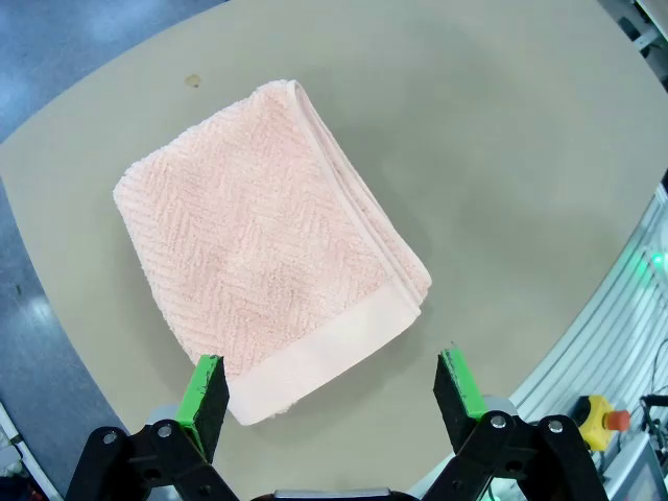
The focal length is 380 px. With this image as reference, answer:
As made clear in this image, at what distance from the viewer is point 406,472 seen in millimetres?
348

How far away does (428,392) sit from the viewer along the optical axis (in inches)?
14.49

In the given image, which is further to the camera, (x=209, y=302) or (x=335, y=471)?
(x=335, y=471)

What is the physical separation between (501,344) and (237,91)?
41.1 centimetres

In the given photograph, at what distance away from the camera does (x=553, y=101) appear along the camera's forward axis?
1.573ft

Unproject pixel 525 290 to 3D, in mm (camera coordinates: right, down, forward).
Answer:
(228, 41, 409)

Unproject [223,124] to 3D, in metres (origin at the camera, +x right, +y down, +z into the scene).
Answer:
(-0.094, -0.114, 0.305)

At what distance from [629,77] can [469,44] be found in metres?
0.450

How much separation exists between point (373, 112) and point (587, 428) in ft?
1.965

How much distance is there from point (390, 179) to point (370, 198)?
0.080m

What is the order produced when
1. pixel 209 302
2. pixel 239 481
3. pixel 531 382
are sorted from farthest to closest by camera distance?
1. pixel 531 382
2. pixel 239 481
3. pixel 209 302

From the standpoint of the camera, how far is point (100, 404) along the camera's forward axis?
1.630 ft

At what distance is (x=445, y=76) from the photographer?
443mm

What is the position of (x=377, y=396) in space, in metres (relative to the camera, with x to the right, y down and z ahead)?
(0.044, 0.139, 0.358)

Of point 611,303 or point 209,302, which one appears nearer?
point 209,302

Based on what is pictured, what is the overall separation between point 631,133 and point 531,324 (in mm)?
456

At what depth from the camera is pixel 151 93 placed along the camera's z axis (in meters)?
0.368

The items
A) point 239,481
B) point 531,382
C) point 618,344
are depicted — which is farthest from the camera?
point 618,344

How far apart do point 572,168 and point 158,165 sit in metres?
0.524

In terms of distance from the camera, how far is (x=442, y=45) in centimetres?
45.3

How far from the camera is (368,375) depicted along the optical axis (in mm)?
360

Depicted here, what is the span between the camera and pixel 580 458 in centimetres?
7.4

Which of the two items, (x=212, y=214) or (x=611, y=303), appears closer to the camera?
(x=212, y=214)
